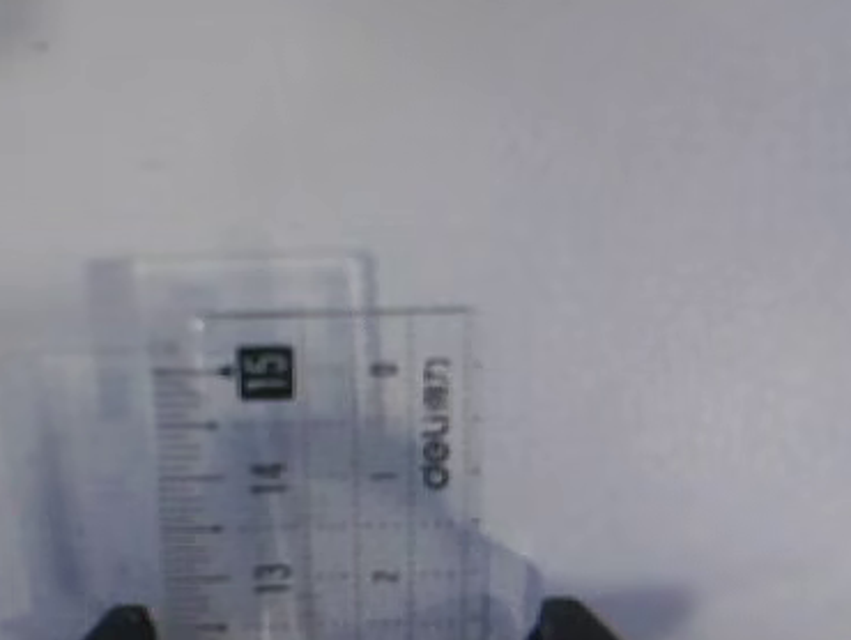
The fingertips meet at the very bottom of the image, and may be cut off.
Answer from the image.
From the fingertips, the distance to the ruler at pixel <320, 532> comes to 1.7 centimetres.
